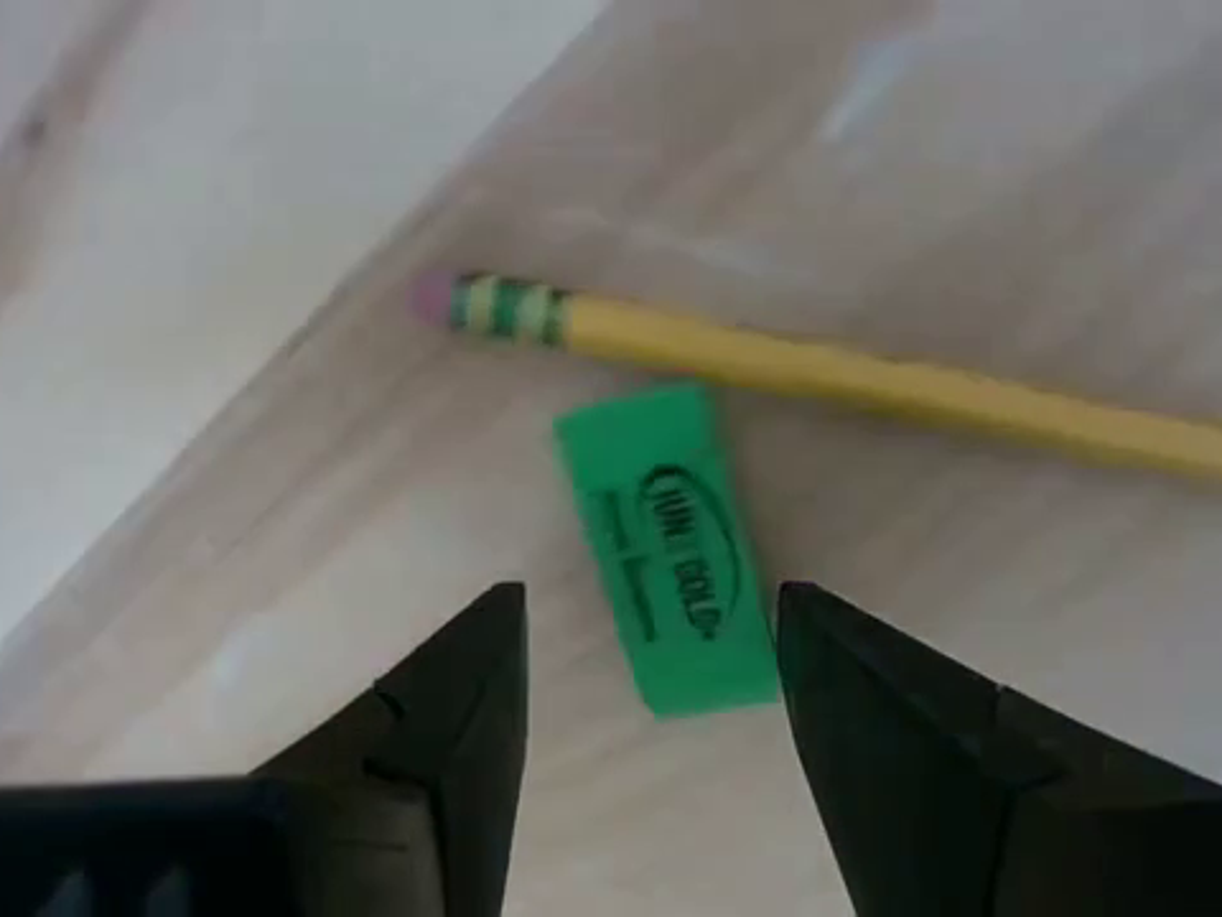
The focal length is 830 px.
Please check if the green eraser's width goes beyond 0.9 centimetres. Yes
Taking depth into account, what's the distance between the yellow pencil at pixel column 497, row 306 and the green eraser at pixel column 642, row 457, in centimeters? Approximately 2.8 centimetres
